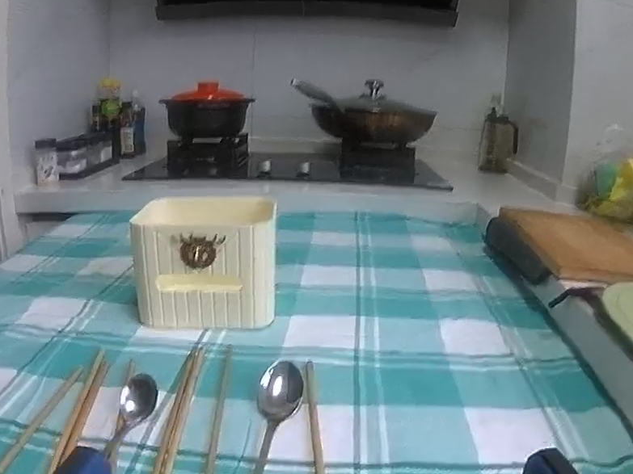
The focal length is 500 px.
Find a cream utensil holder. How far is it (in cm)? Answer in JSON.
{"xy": [204, 252], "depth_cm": 51.6}
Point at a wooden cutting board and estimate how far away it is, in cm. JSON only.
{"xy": [581, 249], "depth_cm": 63.6}
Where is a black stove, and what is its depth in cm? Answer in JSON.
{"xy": [226, 161], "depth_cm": 119.0}
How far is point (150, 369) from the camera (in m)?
0.475
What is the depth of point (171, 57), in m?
1.379
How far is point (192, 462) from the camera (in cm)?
35.9
